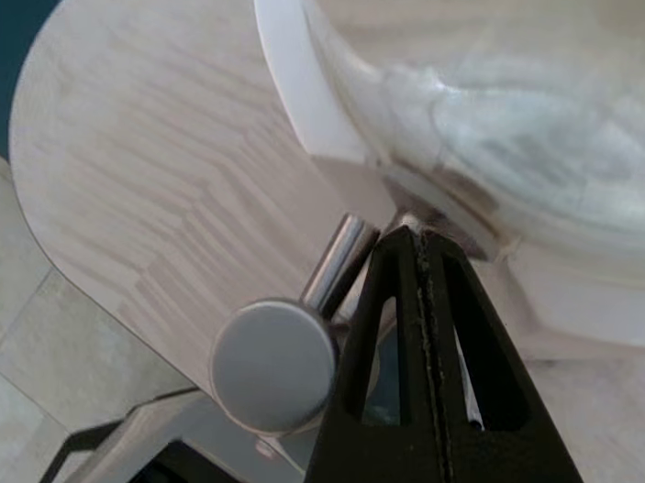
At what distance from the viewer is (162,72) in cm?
43.9

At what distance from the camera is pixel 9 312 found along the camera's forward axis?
1308 mm

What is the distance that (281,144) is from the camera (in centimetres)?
40.2

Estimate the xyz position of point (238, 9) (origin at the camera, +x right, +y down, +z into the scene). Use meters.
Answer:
(-0.060, -0.165, 0.433)

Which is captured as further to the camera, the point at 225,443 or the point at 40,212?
the point at 225,443

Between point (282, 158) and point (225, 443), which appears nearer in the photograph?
point (282, 158)

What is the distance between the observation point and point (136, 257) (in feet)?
1.356

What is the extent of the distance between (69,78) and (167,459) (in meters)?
0.651

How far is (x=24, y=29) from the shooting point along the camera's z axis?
86.4cm

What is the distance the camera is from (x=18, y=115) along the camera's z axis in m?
0.466

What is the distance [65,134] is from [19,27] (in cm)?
52.7

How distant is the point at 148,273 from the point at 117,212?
0.172 feet

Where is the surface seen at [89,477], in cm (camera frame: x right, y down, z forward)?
(-35.5, 36.1, 89.4)

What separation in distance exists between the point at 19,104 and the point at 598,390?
0.456m

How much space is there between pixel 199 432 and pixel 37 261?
2.121 ft

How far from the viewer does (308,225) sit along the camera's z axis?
0.385 m

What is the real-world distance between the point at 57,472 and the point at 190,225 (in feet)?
2.542

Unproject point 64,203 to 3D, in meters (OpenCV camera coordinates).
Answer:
(-0.186, -0.027, 0.438)

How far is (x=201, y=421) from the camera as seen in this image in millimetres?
902

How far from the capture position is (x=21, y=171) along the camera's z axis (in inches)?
17.83
